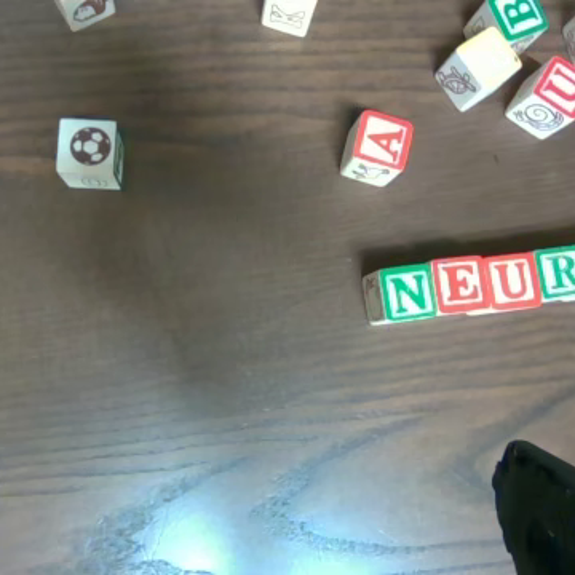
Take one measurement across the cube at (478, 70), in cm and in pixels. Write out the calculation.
Physical span ≈ 3.2 cm
Edge pixels: (460, 44), (492, 90)
Span in the image = √((492 - 460)² + (90 - 44)²) = 56 px
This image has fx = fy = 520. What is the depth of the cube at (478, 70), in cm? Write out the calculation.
Depth = focal length × physical span / span in the image = 520 × 3.2 / 56 = 29.7 cm
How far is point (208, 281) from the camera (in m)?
0.306
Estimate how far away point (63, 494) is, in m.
0.286
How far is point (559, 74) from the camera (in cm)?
30.1
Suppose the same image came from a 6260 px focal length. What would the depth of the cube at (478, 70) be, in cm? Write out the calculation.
Depth = focal length × physical span / span in the image = 6260 × 3.2 / 56 = 357.7 cm
